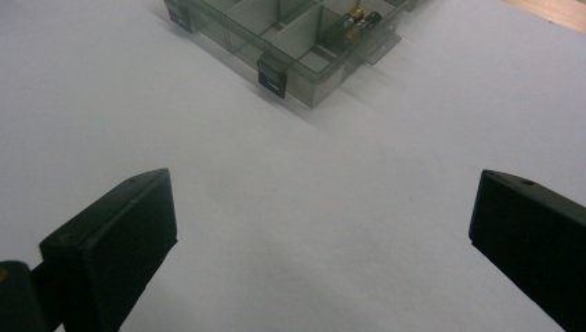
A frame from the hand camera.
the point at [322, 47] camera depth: 10.9 inches
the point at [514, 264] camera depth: 3.1 inches
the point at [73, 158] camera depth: 8.6 inches
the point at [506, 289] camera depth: 7.3 inches
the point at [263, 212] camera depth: 8.0 inches
